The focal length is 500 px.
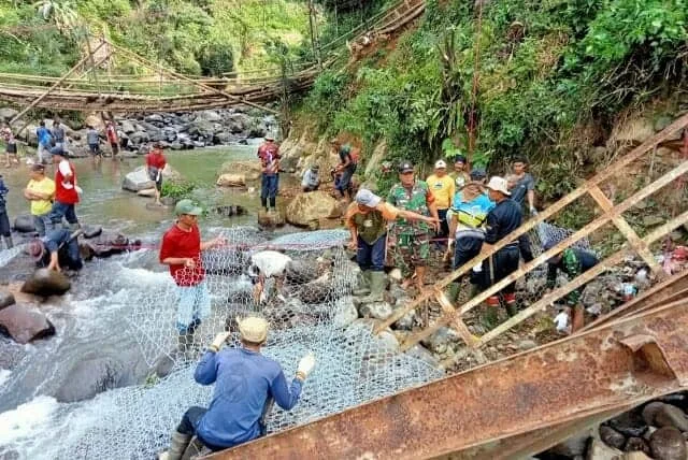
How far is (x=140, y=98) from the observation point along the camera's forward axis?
650 inches

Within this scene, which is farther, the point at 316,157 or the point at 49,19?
the point at 49,19

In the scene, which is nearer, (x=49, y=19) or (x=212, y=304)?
(x=212, y=304)

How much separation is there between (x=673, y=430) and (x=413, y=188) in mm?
3173

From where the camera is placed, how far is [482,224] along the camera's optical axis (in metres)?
5.17

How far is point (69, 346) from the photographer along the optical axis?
19.5ft

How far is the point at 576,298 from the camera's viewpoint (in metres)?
4.73

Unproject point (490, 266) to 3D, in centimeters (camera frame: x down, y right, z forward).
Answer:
(34, 140, 475)

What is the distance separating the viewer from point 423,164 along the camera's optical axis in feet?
29.9

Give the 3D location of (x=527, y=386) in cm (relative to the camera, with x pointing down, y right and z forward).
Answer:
(63, 74, 201)

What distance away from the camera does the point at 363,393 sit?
375 centimetres

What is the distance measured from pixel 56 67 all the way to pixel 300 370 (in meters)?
25.0

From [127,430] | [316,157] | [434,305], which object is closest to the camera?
[127,430]

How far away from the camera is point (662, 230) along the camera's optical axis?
308 cm

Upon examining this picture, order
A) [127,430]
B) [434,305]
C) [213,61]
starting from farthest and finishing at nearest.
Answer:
[213,61] → [434,305] → [127,430]

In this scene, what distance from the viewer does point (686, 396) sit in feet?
11.5

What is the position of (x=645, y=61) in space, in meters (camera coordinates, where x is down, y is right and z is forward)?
(-1.93, 3.45, 5.70)

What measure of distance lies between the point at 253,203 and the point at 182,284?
7401 mm

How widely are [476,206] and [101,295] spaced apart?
547 centimetres

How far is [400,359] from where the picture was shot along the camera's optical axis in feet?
13.5

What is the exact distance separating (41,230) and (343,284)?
5.07 meters

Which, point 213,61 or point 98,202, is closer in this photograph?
point 98,202

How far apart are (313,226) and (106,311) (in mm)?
4116
